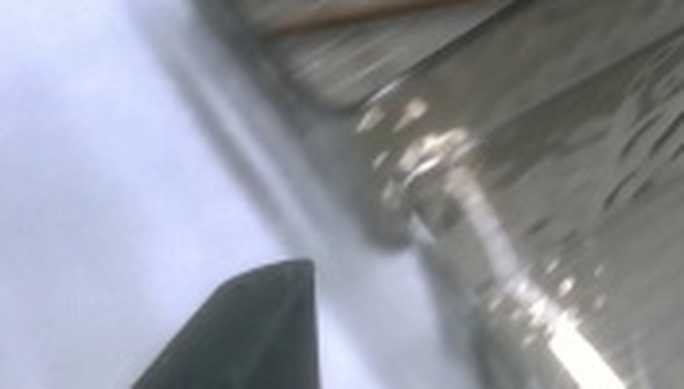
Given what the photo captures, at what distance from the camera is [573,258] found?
0.26m

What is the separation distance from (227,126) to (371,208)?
8.6cm

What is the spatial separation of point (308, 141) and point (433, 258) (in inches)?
5.17

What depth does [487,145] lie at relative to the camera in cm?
20.7

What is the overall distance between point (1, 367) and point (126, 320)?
0.137ft

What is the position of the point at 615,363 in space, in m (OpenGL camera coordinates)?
(0.081, -0.050, -0.240)

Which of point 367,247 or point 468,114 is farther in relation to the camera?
point 367,247

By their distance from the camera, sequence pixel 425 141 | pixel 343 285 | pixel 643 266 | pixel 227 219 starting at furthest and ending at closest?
1. pixel 227 219
2. pixel 343 285
3. pixel 643 266
4. pixel 425 141

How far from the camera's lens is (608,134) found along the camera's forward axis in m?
0.23

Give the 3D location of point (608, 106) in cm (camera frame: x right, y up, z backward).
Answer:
(7.1, 2.3, -22.0)

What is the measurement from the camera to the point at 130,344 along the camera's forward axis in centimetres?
28.4

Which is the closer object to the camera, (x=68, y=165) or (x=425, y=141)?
(x=425, y=141)

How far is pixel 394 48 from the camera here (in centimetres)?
32.4

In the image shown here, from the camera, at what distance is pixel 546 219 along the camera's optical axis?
0.813 feet

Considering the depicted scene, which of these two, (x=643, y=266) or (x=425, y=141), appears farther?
(x=643, y=266)

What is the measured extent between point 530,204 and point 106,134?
173 millimetres

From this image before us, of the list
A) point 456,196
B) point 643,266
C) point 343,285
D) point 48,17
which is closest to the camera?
point 456,196

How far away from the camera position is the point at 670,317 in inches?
9.57

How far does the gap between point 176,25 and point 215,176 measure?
0.08 meters

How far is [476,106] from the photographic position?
235mm

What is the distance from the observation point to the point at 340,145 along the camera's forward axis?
23.1 centimetres

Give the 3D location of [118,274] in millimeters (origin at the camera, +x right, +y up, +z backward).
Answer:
(-74, -28, -300)

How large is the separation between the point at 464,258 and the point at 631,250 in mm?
78
